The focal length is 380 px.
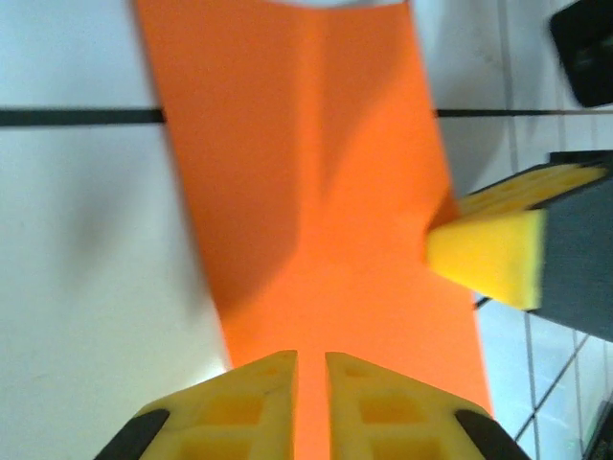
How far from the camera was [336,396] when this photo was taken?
70mm

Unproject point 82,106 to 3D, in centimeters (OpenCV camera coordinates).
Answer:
(-4.8, -2.7, 8.0)

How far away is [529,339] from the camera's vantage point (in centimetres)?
24.9

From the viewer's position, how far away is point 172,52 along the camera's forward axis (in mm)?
92

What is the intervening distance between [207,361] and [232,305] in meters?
0.016

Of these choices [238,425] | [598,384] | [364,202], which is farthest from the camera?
[598,384]

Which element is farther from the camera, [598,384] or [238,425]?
[598,384]

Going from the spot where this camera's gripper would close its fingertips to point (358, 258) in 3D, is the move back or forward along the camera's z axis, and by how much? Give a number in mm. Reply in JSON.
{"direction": "forward", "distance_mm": 39}

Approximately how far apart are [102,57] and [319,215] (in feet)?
0.235

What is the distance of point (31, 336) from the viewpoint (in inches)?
2.94

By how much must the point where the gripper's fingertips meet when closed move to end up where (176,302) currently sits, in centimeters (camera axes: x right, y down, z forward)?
(-3.3, -1.7, 0.0)

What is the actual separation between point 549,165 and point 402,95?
0.072 meters

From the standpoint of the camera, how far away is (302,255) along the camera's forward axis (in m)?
0.119

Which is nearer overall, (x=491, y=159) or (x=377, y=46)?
(x=377, y=46)

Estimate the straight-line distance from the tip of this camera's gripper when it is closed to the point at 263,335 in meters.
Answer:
0.022

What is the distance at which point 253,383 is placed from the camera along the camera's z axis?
73 millimetres

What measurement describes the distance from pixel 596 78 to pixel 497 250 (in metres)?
0.089

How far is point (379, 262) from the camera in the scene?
137 millimetres

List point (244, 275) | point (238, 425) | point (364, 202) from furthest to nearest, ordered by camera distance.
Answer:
point (364, 202) → point (244, 275) → point (238, 425)

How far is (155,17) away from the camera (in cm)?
8.9

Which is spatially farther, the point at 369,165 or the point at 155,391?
the point at 369,165

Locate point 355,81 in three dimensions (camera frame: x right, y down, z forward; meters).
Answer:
(0.018, -0.052, 0.132)

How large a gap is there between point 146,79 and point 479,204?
0.123 metres

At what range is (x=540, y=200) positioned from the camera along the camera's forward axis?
0.400 feet

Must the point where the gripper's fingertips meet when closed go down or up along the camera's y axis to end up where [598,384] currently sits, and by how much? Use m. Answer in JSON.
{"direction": "down", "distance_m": 0.116}

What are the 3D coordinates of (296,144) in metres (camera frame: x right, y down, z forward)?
(-0.003, -0.027, 0.117)

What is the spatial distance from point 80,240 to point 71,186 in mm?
11
